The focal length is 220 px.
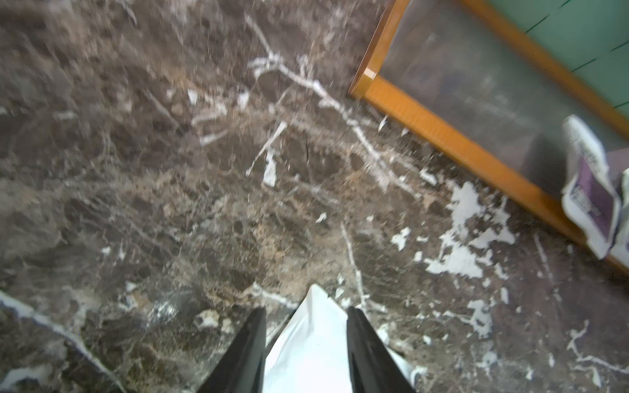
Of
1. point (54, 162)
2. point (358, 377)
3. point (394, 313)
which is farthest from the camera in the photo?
point (394, 313)

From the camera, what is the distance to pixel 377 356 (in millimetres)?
66

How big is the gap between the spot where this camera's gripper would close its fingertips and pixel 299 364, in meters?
0.093

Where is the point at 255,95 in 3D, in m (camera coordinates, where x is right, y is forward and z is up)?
(-0.045, 0.189, 0.081)

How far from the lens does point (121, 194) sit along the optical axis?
0.513ft

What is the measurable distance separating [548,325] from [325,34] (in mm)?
368

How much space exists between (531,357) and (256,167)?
32.6 cm

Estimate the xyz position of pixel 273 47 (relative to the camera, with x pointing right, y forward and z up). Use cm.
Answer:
(-3.1, 19.9, 12.6)

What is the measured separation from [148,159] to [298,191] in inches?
4.52

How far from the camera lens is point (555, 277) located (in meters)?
0.246

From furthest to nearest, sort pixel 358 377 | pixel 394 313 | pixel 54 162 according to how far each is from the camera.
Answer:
pixel 394 313 → pixel 54 162 → pixel 358 377

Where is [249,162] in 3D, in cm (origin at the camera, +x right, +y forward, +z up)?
(-4.7, 18.1, 2.5)

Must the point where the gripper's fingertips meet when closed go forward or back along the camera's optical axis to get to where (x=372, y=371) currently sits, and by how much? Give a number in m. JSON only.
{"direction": "back", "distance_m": 0.033}

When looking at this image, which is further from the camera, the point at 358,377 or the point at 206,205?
the point at 206,205

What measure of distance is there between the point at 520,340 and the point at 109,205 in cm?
38.5

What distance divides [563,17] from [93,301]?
1.588 feet

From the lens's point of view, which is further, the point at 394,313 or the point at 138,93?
the point at 394,313

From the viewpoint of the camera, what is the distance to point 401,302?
7.72 inches

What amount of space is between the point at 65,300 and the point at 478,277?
338mm

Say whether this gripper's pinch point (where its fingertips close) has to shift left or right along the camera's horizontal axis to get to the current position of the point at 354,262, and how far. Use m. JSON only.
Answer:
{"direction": "right", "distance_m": 0.041}

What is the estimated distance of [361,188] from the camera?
0.661ft

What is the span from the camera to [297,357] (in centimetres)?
16.2

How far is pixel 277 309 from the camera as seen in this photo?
0.171 m

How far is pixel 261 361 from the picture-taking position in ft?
0.283

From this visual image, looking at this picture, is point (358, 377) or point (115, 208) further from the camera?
point (115, 208)

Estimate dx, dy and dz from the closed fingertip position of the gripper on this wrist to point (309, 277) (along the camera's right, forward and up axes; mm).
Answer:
(2, 85, -12)

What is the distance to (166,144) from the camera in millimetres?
168
